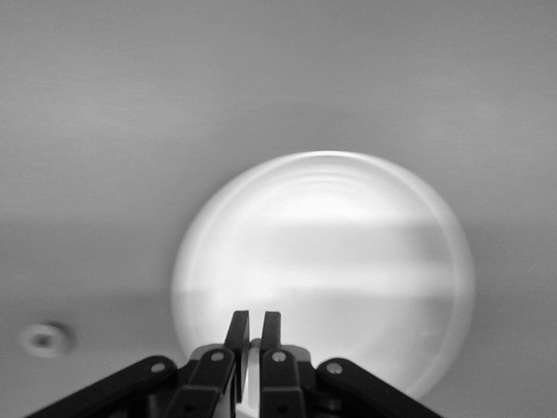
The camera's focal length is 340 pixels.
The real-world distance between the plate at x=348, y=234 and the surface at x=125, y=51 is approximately 20.1 cm.
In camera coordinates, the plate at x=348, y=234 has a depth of 24.6 cm.
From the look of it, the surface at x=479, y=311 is 26.1 cm from the camera.
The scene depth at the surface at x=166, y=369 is 11.0 cm.
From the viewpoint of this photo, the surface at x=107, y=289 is 24.5 cm away.
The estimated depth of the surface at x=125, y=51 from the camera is 22.8 cm.
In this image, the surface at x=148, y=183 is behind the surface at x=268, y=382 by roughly 13.5 cm.
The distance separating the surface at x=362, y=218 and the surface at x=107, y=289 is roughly 19.2 cm.
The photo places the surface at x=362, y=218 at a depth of 24.5 cm.
